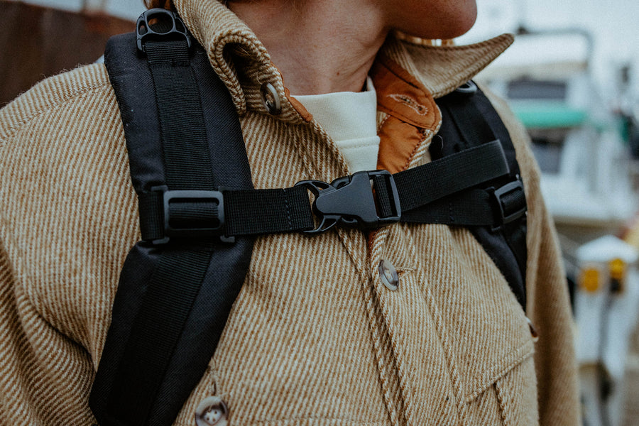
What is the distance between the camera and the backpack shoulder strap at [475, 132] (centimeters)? 58.5cm
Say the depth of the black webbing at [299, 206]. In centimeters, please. 48.4cm
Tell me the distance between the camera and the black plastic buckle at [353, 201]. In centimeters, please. 49.1cm
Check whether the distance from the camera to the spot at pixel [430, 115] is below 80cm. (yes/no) yes
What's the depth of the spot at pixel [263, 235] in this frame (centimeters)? 47.9cm
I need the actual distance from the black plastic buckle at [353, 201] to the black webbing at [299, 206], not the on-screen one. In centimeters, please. 3.5cm
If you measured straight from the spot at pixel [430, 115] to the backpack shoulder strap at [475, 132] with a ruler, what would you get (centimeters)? 4.8cm
